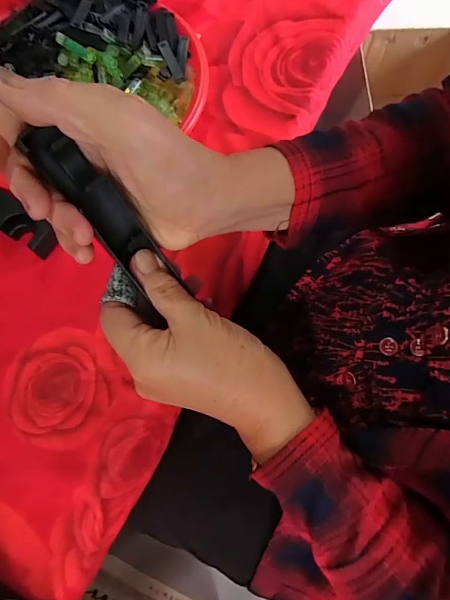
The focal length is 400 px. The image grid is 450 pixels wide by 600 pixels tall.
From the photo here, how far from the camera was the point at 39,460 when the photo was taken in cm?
31.6

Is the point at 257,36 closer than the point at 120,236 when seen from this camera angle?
No

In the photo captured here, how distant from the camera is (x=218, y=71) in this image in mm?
428

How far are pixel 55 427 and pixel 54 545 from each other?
8.7cm

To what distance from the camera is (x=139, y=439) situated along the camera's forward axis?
32.4 cm

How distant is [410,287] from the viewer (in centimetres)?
28.9

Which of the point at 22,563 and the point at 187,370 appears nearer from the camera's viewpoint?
the point at 187,370

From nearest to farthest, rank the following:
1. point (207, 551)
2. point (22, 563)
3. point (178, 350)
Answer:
1. point (178, 350)
2. point (22, 563)
3. point (207, 551)

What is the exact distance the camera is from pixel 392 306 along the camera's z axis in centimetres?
28.4

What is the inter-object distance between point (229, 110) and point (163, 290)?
263 mm

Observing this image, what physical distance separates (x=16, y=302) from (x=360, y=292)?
0.977ft

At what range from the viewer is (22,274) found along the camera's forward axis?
0.361 m

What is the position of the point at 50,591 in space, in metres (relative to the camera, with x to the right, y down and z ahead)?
(-0.131, 0.219, 0.299)

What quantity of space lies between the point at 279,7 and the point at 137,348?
45.2 cm

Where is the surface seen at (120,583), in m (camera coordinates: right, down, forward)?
(-0.171, 0.468, 0.654)

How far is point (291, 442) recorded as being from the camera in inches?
8.81

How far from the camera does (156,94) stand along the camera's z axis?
397 mm

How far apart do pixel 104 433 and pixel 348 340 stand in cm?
20.7

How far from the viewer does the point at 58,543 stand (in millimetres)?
305

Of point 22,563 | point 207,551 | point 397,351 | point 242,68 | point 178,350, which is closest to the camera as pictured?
point 178,350

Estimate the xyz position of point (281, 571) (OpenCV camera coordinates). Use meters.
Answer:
(0.051, 0.242, 0.354)

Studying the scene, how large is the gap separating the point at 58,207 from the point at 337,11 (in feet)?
1.429

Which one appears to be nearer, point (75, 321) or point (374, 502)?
point (374, 502)
